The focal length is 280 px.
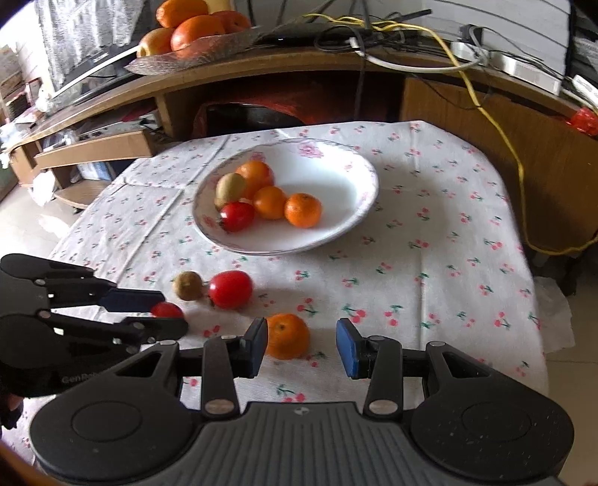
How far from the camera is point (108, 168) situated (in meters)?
0.64

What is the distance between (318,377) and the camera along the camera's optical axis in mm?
175

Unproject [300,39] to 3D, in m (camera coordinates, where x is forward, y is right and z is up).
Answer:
(0.359, -0.001, 0.369)

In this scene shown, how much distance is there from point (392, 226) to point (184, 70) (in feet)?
1.27

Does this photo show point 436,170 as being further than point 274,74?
No

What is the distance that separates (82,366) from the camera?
9.7 cm

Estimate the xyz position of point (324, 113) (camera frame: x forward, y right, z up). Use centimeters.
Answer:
(41.4, 3.9, 24.0)

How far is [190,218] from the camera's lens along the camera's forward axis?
299mm

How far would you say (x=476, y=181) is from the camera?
0.28m

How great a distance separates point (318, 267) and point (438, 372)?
17.0cm

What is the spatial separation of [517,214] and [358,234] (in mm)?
306

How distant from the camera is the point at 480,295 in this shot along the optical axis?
192 mm

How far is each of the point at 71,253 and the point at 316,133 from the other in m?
0.39

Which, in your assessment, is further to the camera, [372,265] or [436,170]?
[436,170]

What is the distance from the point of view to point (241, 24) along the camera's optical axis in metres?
0.34

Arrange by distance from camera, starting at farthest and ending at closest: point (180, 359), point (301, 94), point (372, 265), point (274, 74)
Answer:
point (274, 74)
point (301, 94)
point (372, 265)
point (180, 359)

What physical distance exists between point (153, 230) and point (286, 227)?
0.538 feet

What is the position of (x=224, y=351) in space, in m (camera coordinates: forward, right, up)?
(0.086, -0.025, -0.030)

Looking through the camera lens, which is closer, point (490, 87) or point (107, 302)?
point (107, 302)

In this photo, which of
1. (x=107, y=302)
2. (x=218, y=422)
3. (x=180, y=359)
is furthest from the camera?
(x=107, y=302)

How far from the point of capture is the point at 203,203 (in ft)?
0.88

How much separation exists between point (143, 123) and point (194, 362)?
1.761 feet

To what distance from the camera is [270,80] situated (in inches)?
17.79
